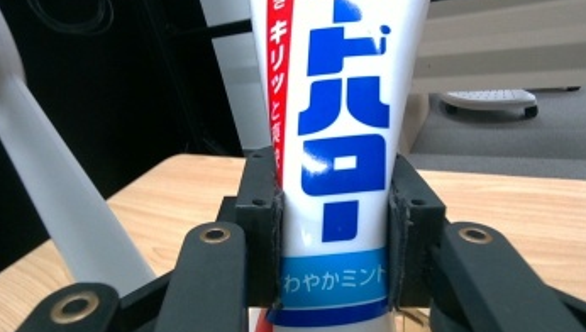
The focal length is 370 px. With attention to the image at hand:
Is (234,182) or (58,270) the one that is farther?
(234,182)

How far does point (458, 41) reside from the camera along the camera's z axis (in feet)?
3.71

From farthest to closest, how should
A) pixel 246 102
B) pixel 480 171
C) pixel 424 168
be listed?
pixel 246 102, pixel 424 168, pixel 480 171

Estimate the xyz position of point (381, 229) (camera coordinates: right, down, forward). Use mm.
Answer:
(20, 14, 84)

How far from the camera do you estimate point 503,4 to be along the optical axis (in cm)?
102.5

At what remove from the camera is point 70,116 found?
112.2cm

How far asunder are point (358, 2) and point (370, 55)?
13 millimetres

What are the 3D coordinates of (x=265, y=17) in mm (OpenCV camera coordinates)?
(-7, -37, 89)

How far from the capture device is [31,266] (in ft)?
1.30

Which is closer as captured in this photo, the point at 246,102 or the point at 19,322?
the point at 19,322

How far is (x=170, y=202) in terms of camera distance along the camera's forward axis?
451mm

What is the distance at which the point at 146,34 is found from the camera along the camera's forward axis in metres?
1.29

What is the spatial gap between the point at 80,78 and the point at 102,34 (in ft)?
0.56

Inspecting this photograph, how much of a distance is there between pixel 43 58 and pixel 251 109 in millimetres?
742

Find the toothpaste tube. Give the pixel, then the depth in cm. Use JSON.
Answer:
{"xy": [339, 121], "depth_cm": 8.4}

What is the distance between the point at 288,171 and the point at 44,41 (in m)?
1.25

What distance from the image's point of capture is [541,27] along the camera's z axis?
1.01 meters

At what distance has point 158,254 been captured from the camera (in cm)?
36.1
